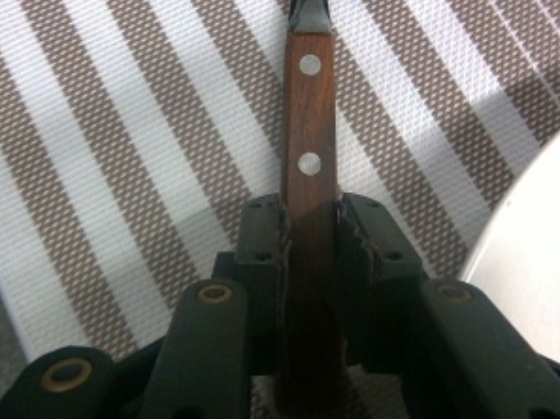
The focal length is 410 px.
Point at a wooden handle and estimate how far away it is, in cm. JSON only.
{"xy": [312, 380], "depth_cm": 8.9}
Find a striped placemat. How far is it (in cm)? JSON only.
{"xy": [100, 93], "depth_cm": 11.8}
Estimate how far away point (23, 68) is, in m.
0.12
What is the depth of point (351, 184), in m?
0.12
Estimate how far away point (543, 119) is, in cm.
11.7
